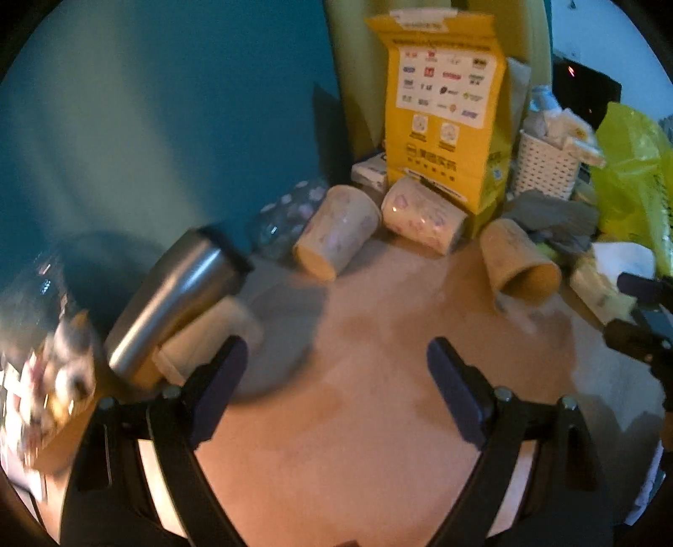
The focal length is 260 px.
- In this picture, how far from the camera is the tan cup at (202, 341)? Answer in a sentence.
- The distance from the camera to the tan cup at (202, 341) comes out to 16.9 cm.
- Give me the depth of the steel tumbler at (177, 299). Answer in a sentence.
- In camera coordinates, the steel tumbler at (177, 299) has a depth of 19.1 cm.
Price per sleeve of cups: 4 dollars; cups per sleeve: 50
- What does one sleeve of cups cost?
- 4 dollars
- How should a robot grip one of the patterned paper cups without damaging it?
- Squeeze it gently around the sides, since a thin cup can crumple easily.
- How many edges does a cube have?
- A cube has 12 edges.
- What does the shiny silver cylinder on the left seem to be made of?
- Brushed metal, probably steel
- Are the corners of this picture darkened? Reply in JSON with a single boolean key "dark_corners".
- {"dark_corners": true}
